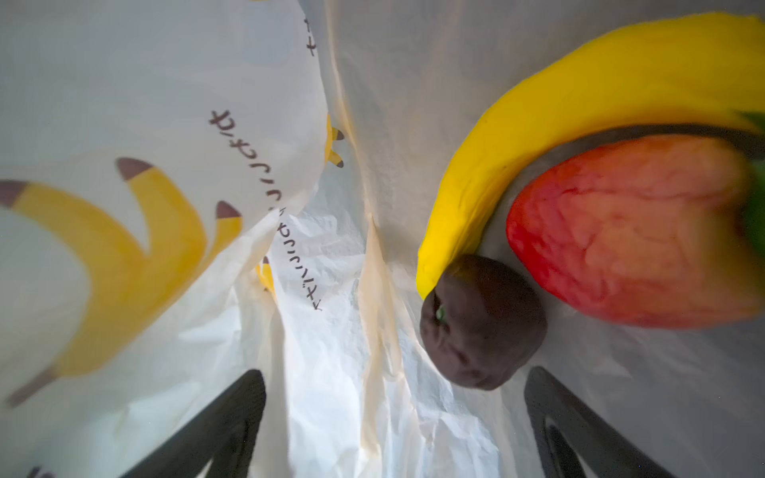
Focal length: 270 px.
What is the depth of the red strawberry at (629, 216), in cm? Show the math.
True size ≈ 5.4 cm
Edge pixels: (621, 141), (643, 326)
Apparent size = √((643 - 621)² + (326 - 141)²) = 186 px
Distance from the camera = focal length × true size / apparent size = 270 × 5.4 / 186 = 7.8 cm
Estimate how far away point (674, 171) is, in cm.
7.1
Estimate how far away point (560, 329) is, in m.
0.141
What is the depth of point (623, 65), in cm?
7.6
